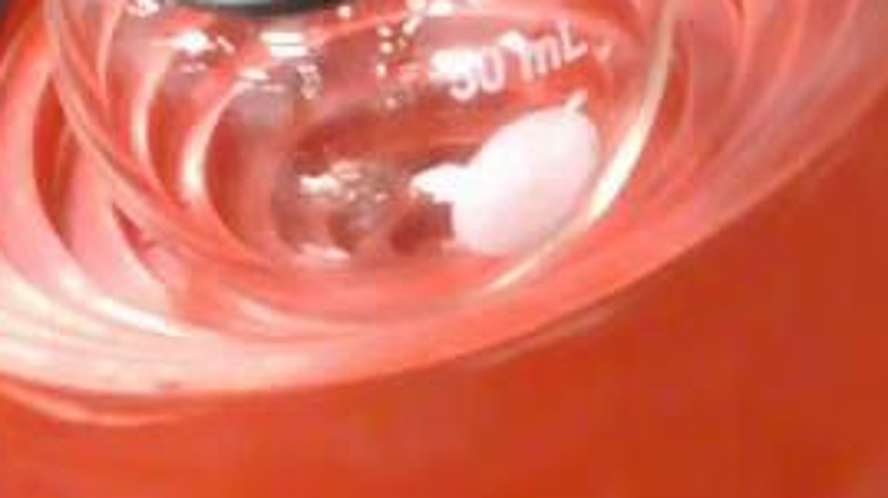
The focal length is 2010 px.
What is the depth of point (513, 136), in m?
0.150
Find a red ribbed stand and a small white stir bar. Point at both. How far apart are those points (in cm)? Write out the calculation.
Red ribbed stand: pixel (483, 496), depth ~ 13.5 cm
Small white stir bar: pixel (516, 196), depth ~ 15.0 cm
Gap in the image plane ~ 2.3 cm
Depth gap = 15.0 - 13.5 = 1.5 cm
Total distance = sqrt(gap in the image plane**2 + depth gap**2) = sqrt(2.3**2 + 1.5**2) = 2.7 cm
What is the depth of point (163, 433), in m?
0.129
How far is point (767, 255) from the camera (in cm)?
13.0
